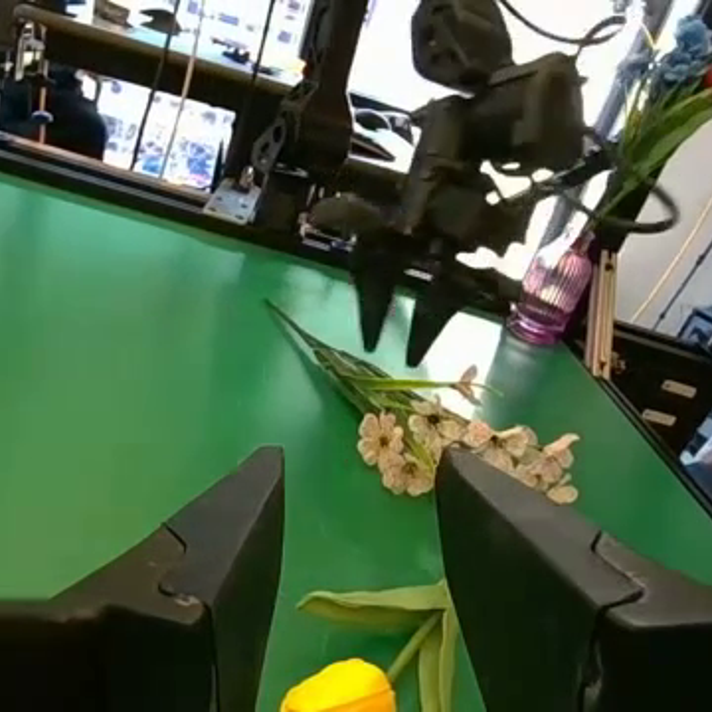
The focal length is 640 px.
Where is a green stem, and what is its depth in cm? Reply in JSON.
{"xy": [404, 659], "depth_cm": 27.9}
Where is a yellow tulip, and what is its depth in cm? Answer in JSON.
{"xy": [355, 675], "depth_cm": 23.6}
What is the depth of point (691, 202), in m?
3.104
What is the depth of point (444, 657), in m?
0.284
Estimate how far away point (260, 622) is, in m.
0.081
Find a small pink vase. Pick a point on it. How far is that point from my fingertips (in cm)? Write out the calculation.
Where the fingertips would meet: at (365, 473), depth ≈ 11.0 cm
Small pink vase: at (558, 277), depth ≈ 71.0 cm
Forward = object depth - fingertip depth = 71.0 - 11.0 = 60.0 cm
Right of the fingertips ≈ 27.1 cm
Down from the fingertips ≈ -11.2 cm
Straight-line distance = sqrt(forward^2 + right^2 + down^2) = sqrt(60.0^2 + 27.1^2 + (-11.2)^2) = 66.8 cm
